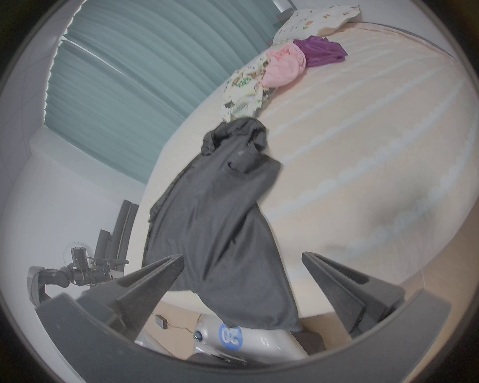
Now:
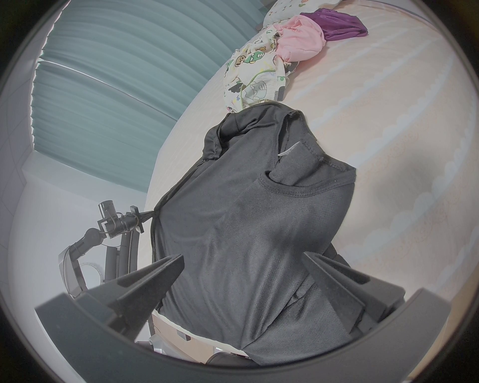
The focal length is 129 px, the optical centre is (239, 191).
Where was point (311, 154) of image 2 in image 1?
[254, 154]
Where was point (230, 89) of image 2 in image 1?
[224, 104]
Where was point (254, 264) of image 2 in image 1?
[217, 220]
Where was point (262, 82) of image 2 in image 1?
[244, 103]
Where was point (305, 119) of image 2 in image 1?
[266, 132]
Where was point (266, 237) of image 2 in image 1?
[226, 202]
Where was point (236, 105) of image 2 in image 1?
[226, 117]
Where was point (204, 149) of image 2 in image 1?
[202, 147]
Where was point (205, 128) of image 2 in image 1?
[205, 130]
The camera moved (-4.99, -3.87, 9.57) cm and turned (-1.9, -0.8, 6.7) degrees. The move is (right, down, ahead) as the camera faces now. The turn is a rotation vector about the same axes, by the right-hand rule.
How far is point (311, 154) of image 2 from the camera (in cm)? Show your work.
Match in image 1: (254, 154)
Lens distortion: too large to triangulate
Estimated depth ≈ 11.4 cm
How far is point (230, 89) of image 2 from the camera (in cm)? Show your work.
Match in image 1: (224, 104)
Lens distortion: too large to triangulate
Estimated depth ≈ 25.1 cm
